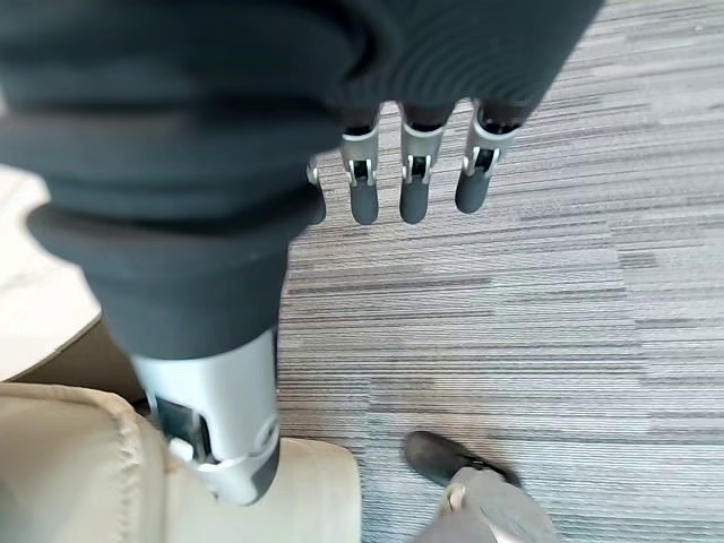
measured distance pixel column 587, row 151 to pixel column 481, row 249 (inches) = 11.3
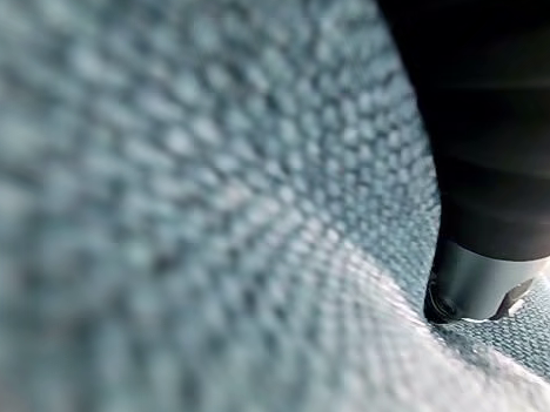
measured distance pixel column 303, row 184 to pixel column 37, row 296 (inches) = 1.4
